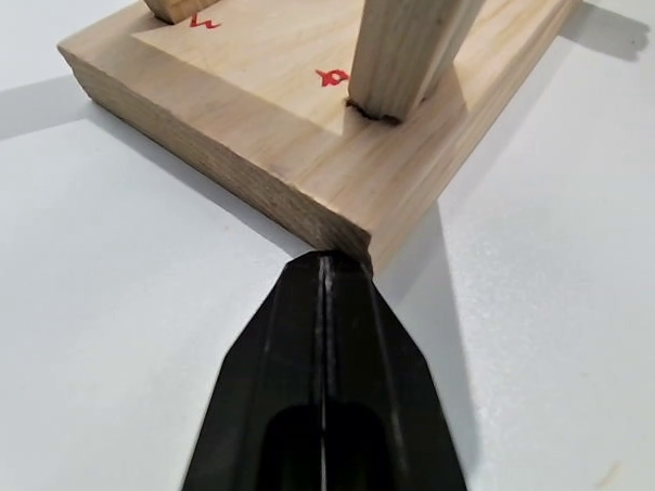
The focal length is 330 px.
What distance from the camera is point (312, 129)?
0.323ft

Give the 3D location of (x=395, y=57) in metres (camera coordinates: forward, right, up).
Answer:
(0.084, 0.017, 0.047)

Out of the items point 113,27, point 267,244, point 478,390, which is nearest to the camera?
point 478,390

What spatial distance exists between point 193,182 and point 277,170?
0.051 meters

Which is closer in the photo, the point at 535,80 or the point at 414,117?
the point at 414,117

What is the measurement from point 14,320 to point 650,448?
0.173 meters

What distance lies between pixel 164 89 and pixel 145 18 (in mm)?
54

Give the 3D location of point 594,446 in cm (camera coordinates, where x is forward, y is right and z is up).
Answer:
(7.7, 6.4, -4.8)

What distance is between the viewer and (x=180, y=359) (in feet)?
0.292

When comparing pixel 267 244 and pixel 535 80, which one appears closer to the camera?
pixel 267 244

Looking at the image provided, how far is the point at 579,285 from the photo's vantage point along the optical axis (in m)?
0.099

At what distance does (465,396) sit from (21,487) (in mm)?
109

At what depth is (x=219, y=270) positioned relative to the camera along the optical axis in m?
0.104

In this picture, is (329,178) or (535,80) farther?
(535,80)

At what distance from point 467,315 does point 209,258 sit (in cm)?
8.1

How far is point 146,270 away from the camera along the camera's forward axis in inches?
4.08

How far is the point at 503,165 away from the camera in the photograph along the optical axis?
0.416 feet

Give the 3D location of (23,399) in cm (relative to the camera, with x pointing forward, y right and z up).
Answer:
(8.4, -8.0, -4.1)

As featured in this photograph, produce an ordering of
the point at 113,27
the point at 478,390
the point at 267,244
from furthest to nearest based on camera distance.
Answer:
the point at 113,27, the point at 267,244, the point at 478,390

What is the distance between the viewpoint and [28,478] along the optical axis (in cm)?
7.5

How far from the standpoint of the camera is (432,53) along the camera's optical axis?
0.262ft

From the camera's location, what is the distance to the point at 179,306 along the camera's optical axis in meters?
0.097
